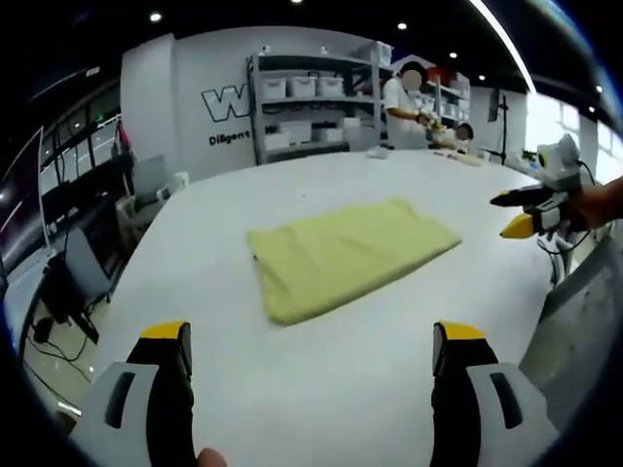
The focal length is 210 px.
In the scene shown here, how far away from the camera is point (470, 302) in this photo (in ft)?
0.672

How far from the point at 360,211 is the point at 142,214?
2.087 meters

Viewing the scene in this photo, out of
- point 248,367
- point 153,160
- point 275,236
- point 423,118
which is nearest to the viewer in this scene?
point 248,367

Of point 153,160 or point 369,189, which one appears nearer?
point 369,189

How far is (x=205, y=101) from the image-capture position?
189.5cm

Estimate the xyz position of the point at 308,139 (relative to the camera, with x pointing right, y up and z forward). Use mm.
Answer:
(-94, 1141, 2355)

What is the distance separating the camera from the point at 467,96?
2964 mm

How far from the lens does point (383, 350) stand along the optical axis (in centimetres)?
17.5

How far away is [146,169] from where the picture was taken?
5.079ft

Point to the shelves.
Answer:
(311, 101)

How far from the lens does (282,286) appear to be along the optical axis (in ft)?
0.863

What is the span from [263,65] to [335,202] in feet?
7.784

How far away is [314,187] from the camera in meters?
0.629

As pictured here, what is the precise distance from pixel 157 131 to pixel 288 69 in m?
1.820

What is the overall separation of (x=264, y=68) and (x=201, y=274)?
8.783ft

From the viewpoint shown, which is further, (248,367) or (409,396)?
(248,367)

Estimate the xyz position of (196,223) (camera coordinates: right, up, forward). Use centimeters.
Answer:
(-30.8, 2.4, 46.9)

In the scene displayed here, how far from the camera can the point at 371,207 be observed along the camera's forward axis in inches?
18.30
